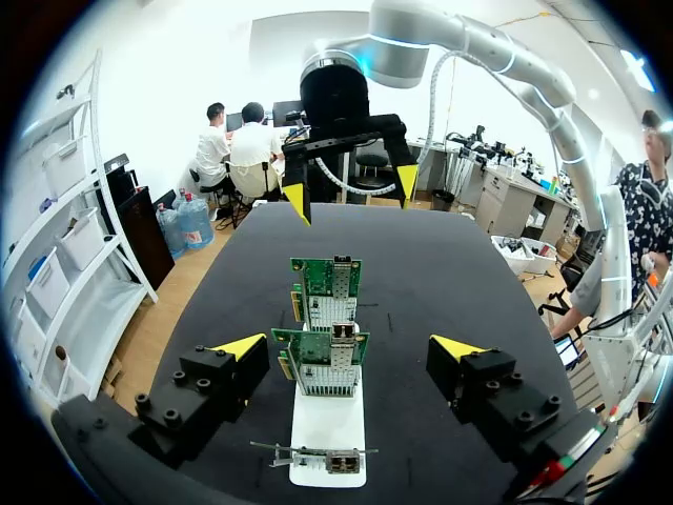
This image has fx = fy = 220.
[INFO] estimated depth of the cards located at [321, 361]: 15.9 cm
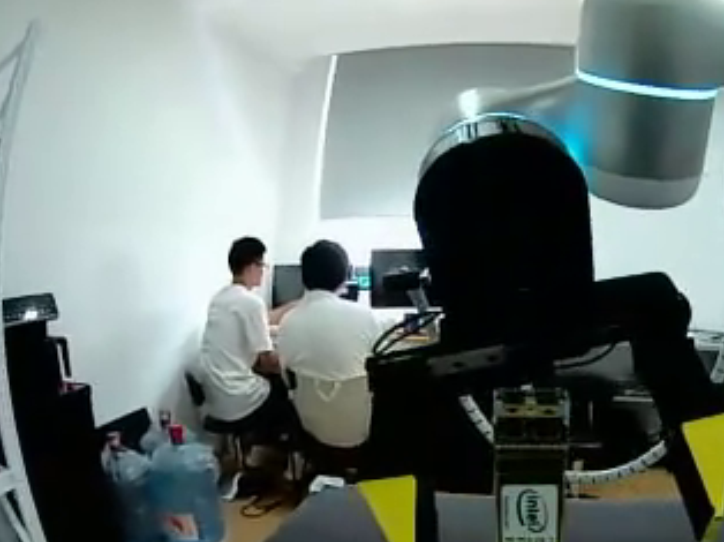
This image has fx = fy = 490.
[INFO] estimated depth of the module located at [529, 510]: 8.3 cm
